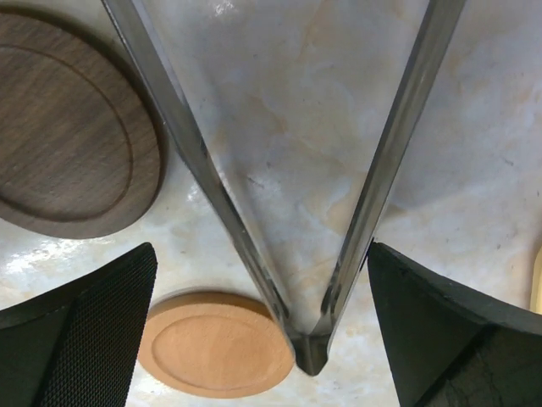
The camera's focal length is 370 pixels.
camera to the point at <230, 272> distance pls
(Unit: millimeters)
roughly 177 mm
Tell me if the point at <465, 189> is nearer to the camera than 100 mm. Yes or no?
no
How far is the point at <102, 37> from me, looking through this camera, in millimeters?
roughly 116 mm
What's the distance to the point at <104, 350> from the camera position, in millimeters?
roughly 99 mm
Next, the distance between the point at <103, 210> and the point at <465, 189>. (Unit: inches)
roughly 5.8 in
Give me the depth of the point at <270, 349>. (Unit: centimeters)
roughly 20.2 cm
